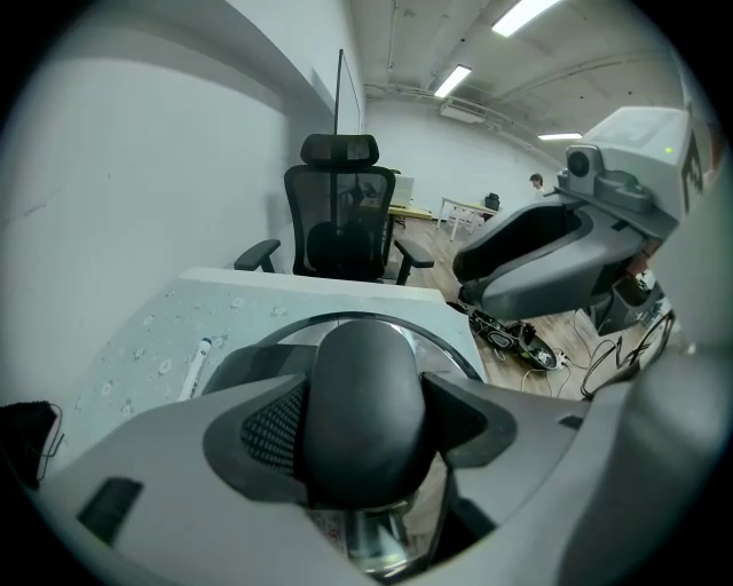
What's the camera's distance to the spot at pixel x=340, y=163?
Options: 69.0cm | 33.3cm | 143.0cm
69.0cm
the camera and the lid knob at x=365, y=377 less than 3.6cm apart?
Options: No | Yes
No
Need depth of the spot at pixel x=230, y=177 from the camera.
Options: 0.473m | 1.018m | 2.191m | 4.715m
0.473m
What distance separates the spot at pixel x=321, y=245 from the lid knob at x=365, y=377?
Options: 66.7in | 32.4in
32.4in
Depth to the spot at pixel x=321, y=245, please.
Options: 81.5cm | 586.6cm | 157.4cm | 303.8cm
81.5cm
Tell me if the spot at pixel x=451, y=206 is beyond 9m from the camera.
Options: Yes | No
No
